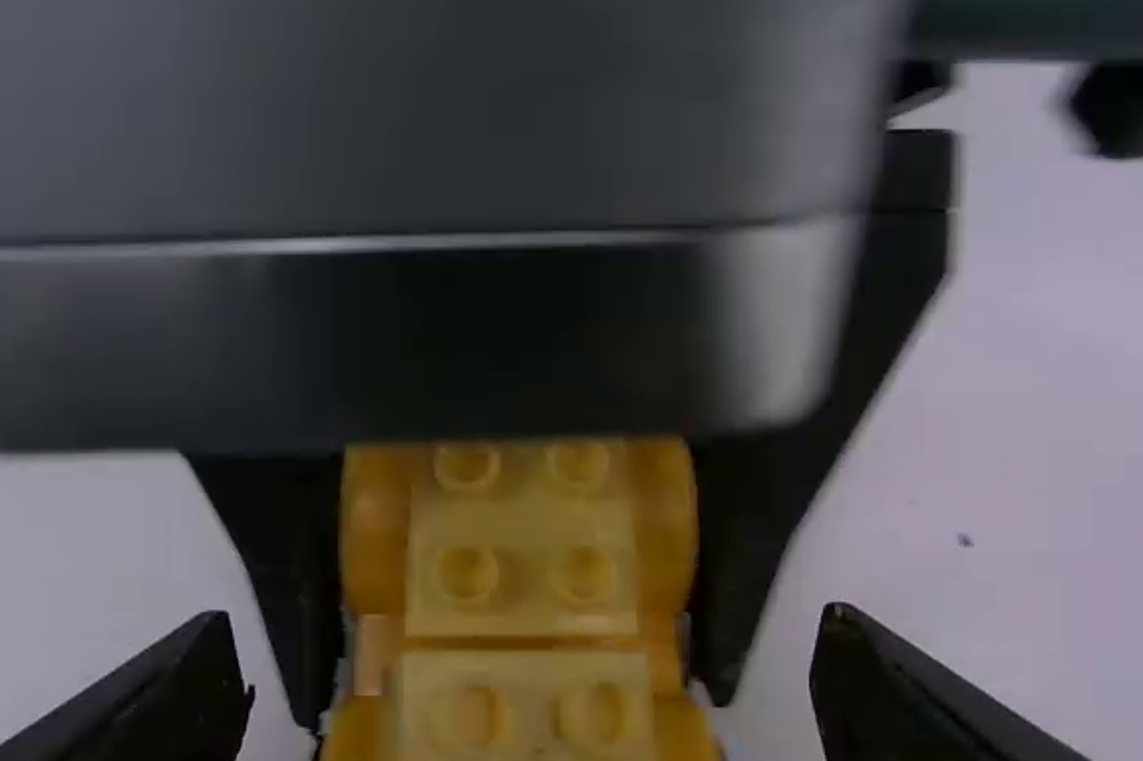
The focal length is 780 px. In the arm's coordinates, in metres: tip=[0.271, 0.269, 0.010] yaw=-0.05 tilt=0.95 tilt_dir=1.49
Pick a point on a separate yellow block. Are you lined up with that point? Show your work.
Separate yellow block: at (509, 744)
Spot straight below the gripper: (528, 652)
Error right in the picture ≈ -0.002 m
Error up in the picture ≈ -0.010 m
Picture right, in the arm's axes = (cos(yaw), sin(yaw)) = (cos(-0.05), sin(-0.05)) = (0.999, -0.050)
Picture up, in the arm's axes = (-sin(yaw), cos(yaw)) = (0.050, 0.999)
Move = error right × picture right + error up × picture up = -0.002 × (0.999, -0.050) + (-0.010) × (0.050, 0.999) = (-0.002, -0.010) m
New position = tip + move = (0.271, 0.269) + (-0.002, -0.010) = (0.269, 0.259) m
Distance to move = √((-0.002)² + (-0.010)²) = 0.010 m
Lined up (within 0.02 m)? 0.010 < 0.02, so yes
